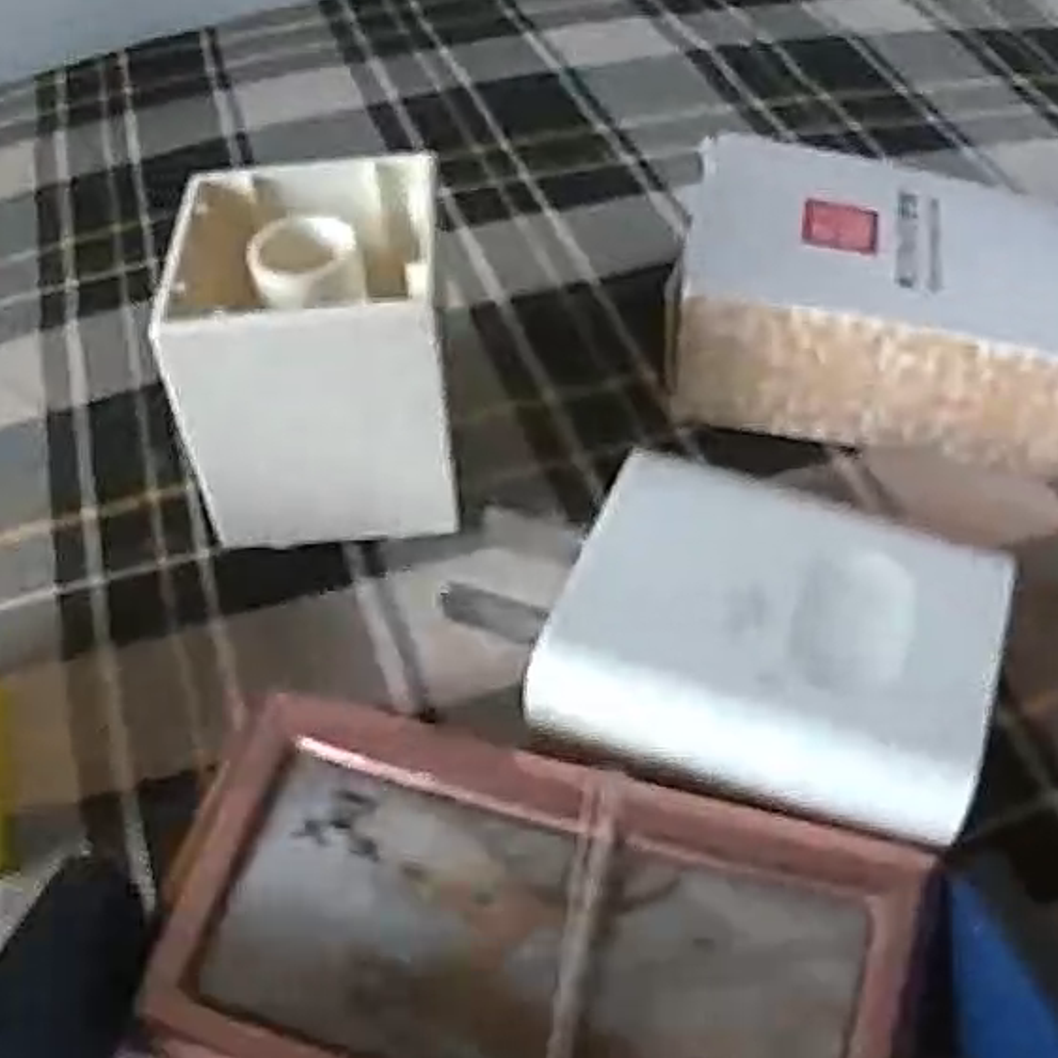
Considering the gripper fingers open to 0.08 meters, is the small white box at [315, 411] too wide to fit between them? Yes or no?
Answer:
no
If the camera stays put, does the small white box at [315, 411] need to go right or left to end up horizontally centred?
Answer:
right
